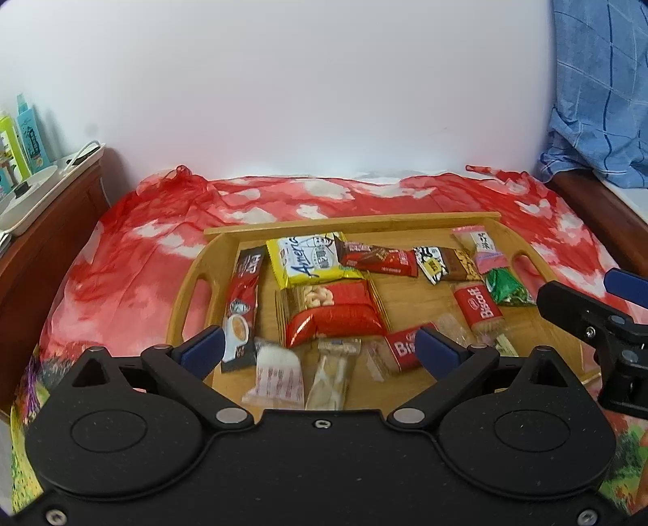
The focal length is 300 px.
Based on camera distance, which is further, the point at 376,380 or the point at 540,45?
the point at 540,45

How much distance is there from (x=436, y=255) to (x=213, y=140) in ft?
1.503

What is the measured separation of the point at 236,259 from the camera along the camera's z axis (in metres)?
0.333

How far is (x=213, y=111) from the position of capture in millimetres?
488

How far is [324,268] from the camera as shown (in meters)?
0.292

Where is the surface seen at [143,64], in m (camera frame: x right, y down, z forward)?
(-0.333, -0.354, 0.405)

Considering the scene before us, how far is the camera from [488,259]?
28.4cm

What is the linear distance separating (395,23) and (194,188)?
0.467 metres

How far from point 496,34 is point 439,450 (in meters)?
0.641

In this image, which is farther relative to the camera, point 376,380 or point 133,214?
point 133,214

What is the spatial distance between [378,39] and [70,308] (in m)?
0.638

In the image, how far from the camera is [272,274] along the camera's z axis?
0.312m

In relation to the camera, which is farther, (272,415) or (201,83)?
(201,83)

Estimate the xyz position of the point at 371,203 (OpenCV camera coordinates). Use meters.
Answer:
(0.073, -0.076, 0.436)

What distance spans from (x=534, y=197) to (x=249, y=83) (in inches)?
22.48

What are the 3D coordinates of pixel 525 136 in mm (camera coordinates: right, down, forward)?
(447, -260, 517)

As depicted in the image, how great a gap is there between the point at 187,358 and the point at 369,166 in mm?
540

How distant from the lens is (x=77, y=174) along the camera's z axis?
39.9cm

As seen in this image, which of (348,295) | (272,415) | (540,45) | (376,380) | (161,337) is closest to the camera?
(272,415)

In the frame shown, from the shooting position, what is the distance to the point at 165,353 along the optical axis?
0.090 metres

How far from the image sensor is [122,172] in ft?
1.793

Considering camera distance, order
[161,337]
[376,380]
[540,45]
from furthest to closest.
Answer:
[540,45] > [161,337] > [376,380]

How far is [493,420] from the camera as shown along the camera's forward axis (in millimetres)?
52
